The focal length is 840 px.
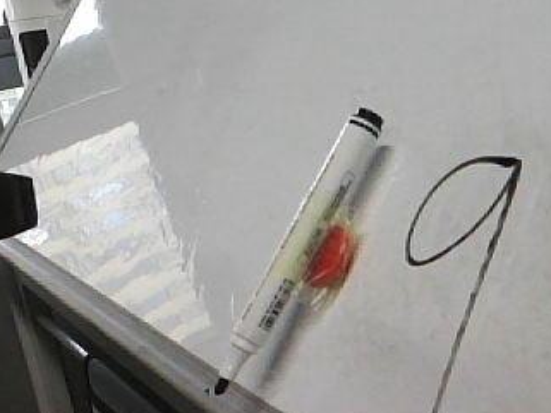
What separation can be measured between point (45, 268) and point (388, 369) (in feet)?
1.282

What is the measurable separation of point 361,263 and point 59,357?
2.260 feet

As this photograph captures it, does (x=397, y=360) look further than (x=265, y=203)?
No

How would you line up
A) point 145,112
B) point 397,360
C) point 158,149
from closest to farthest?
1. point 397,360
2. point 158,149
3. point 145,112

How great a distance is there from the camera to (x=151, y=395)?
1.558 feet

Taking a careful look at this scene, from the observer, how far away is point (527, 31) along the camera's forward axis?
342 mm

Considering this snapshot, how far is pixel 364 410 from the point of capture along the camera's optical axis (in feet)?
1.036

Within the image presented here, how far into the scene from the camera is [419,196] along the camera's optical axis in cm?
34.7

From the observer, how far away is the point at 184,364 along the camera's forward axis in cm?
42.9

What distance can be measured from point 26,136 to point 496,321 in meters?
0.636

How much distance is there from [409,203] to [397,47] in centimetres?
9.5

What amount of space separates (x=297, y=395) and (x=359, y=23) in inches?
7.99

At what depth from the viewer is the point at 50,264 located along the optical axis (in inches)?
25.32

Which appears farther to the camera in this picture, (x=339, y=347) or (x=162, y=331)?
(x=162, y=331)

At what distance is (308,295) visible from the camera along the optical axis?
14.72 inches

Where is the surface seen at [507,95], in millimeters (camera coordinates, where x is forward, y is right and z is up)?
(335, 92, 44)

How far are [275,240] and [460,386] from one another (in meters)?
0.152

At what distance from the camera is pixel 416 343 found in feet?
1.021

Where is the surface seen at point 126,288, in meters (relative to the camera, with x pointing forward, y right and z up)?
(0.526, -0.093, -0.051)

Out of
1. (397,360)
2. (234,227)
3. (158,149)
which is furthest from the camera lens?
(158,149)

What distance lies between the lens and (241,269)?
429 mm

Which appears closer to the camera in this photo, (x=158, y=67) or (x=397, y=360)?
(x=397, y=360)

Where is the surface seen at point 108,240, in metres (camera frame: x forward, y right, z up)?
(0.577, -0.113, -0.024)
